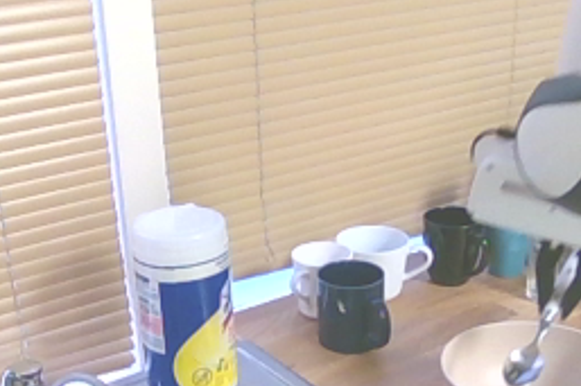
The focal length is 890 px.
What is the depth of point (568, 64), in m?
0.700
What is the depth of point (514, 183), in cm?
81.1
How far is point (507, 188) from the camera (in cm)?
81.8
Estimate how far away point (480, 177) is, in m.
0.823
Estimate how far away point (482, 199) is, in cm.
83.6
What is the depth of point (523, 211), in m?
0.820
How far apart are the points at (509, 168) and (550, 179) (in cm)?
18.8
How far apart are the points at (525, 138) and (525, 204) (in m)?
0.196
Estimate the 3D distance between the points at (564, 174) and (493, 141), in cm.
21.3
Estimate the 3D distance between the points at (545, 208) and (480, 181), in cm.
6.3
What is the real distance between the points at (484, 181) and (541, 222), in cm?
6.3
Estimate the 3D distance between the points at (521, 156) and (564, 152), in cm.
4.4
